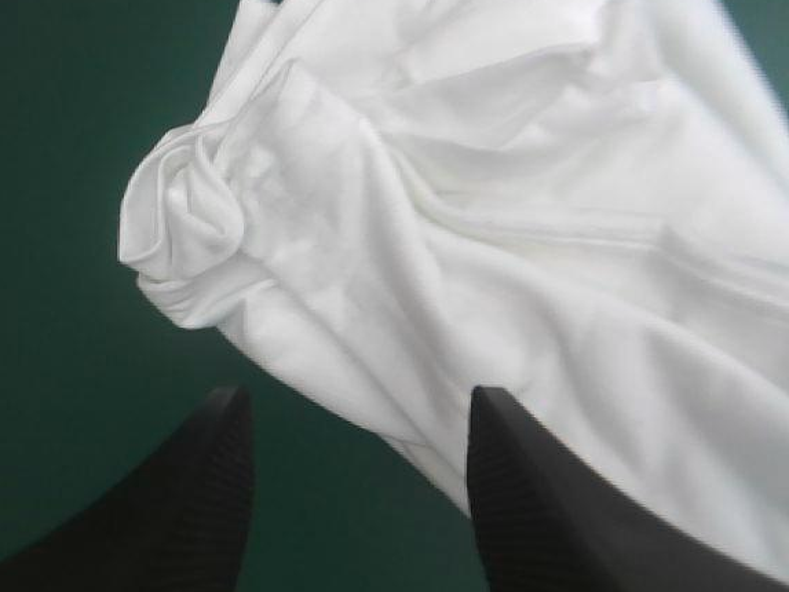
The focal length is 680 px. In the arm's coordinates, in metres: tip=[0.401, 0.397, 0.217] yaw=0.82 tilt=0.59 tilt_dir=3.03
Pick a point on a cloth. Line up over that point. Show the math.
Cloth: pixel (485, 193)
Going straight down, the gripper lands at: (459, 393)
Error right in the picture ~ 0.007 m
Error up in the picture ~ 0.061 m
Picture right, in the arm's axes = (cos(yaw), sin(yaw)) = (cos(0.82), sin(0.82)) = (0.682, 0.731)
Picture up, in the arm's axes = (-sin(yaw), cos(yaw)) = (-0.731, 0.682)
Move = error right * picture right + error up * picture up = 0.007 * (0.682, 0.731) + 0.061 * (-0.731, 0.682) = (-0.040, 0.047) m
Goal = tip + move = (0.401, 0.397) + (-0.040, 0.047) = (0.361, 0.444) m
Length of the move = sqrt((-0.040)**2 + 0.047**2) = 0.062 m
Lined up before moving (within 0.02 m)? 0.062 >= 0.02, so no
